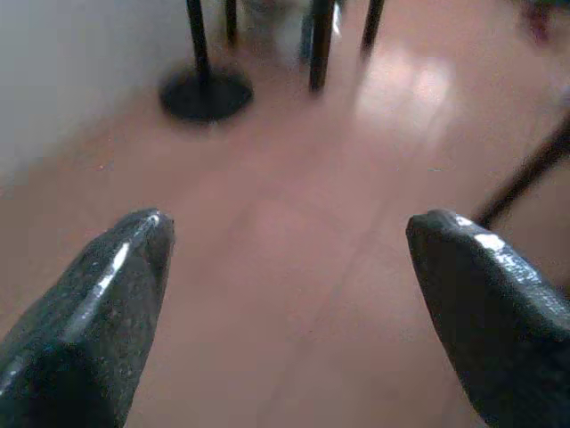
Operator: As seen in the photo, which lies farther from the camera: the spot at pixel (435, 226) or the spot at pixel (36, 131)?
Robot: the spot at pixel (36, 131)
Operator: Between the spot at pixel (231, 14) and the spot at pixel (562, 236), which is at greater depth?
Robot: the spot at pixel (231, 14)
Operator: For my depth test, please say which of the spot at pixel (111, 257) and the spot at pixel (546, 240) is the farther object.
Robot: the spot at pixel (546, 240)
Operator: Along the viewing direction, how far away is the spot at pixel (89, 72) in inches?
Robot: about 37.6 in
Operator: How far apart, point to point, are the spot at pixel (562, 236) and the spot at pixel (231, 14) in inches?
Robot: about 47.7 in
